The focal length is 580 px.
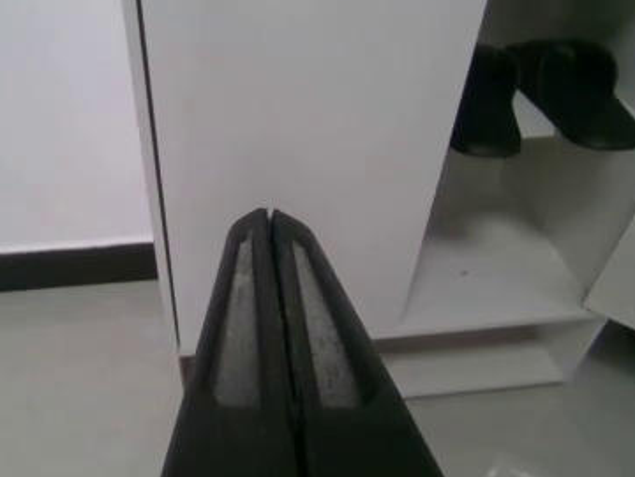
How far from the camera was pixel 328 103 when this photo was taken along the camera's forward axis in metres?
0.50

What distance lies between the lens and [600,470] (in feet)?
2.64

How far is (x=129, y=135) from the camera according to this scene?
0.77 metres

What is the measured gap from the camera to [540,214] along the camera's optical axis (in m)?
0.89

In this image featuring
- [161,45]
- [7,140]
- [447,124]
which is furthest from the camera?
[7,140]

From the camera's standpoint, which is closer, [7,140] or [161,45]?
[161,45]

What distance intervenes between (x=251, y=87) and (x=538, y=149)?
21.41 inches

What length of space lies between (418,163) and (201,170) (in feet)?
0.67

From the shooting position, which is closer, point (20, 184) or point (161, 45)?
point (161, 45)

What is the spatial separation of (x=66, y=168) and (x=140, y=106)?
0.40 m

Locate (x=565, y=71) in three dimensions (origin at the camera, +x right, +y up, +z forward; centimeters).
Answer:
(27.8, 19.1, 71.6)

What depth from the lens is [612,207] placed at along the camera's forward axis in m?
0.74

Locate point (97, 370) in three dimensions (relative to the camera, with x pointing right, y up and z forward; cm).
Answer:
(-32.0, -19.1, 79.0)

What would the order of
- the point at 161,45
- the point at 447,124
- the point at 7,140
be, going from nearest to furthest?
1. the point at 161,45
2. the point at 447,124
3. the point at 7,140

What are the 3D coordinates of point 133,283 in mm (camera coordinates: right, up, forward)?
(-302, -73, 900)

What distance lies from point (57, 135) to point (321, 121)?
1.421 ft

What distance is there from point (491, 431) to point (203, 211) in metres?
0.53

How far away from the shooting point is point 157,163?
490 mm

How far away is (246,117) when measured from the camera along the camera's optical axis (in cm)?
48.8

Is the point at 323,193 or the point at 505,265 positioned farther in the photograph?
the point at 505,265

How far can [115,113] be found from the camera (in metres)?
0.75

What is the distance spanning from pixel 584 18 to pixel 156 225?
1.946 feet

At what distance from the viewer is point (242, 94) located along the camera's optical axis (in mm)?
474
